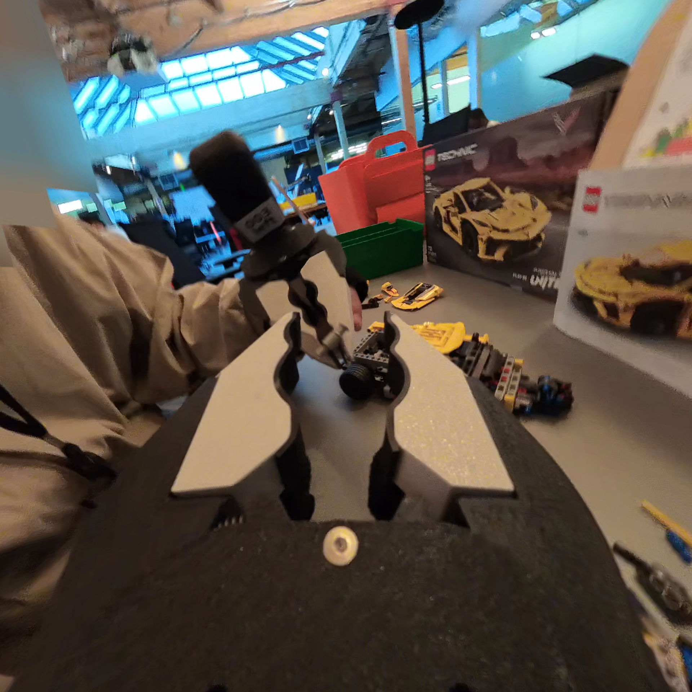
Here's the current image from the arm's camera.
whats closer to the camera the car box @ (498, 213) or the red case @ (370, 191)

car box

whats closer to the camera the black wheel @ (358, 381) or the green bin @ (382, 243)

black wheel

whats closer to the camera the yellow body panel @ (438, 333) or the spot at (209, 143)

spot at (209, 143)

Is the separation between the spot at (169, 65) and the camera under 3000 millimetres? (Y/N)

N

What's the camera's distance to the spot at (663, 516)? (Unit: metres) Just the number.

0.196

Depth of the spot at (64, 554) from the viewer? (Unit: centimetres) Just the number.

25.6

